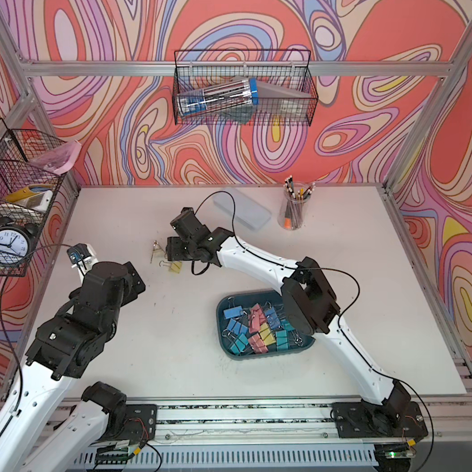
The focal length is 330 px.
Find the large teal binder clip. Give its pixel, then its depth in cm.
(280, 337), 85.7 cm
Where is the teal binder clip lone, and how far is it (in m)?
(239, 345), 0.841 m
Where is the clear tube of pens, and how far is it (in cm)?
(244, 91), 79.8 cm
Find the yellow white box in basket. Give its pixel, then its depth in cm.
(38, 196), 75.9 cm
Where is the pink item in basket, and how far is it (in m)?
(59, 158), 0.789 m
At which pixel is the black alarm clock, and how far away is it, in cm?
(8, 244), 68.8 cm
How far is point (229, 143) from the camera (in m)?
1.14
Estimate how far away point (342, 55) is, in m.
0.92
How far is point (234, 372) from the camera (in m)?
0.82
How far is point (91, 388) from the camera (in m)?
0.67
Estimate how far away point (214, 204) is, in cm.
117.0
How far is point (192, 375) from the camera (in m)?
0.81
